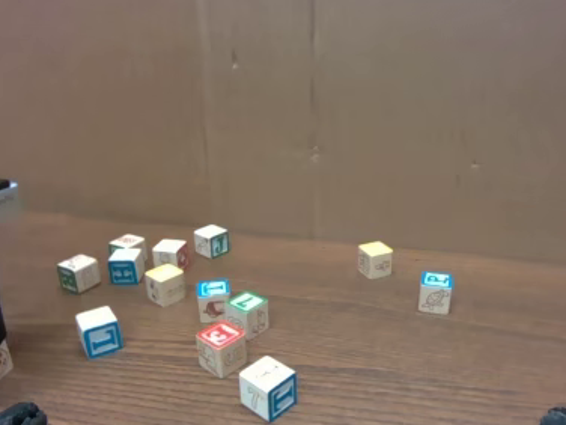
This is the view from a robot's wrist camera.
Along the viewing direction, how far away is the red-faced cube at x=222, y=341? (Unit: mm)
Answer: 395 millimetres
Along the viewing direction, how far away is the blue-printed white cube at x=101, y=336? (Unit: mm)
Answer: 422 millimetres
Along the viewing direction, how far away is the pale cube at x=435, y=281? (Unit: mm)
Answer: 478 millimetres
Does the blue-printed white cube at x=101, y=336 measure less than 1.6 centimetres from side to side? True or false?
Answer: false
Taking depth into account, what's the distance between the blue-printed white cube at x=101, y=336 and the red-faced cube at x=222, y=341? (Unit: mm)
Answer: 112 millimetres
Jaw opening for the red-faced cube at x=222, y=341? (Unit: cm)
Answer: 3.7 centimetres
